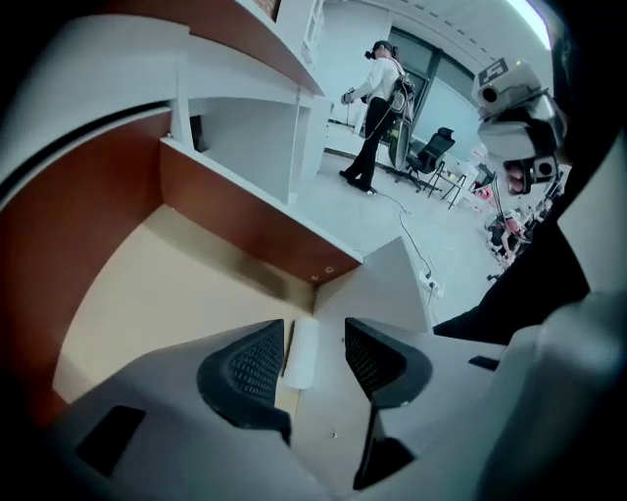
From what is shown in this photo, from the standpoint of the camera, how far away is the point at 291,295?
230mm

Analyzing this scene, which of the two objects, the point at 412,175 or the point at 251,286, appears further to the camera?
the point at 412,175

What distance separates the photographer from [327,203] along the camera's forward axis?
1.399m

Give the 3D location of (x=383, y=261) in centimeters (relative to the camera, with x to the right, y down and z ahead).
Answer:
(8.6, 1.5, 17.0)

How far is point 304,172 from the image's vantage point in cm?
150.8

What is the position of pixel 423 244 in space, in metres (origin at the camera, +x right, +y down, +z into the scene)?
(1.238, -0.064, 1.430)

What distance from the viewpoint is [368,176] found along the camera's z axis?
1.516m

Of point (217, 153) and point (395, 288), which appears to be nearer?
point (395, 288)

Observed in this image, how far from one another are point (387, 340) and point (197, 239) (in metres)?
0.238

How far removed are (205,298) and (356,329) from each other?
0.567 feet

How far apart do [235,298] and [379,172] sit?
9.581 ft

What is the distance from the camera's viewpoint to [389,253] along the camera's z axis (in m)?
0.168

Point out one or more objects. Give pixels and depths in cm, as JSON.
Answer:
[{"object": "cylinder", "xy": [300, 357], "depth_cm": 17.0}]

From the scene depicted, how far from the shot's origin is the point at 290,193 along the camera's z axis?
43.14 inches

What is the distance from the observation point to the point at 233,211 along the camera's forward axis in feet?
0.524

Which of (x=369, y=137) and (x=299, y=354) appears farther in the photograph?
(x=369, y=137)

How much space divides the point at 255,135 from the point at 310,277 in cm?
68.7

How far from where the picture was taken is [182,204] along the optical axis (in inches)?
6.19
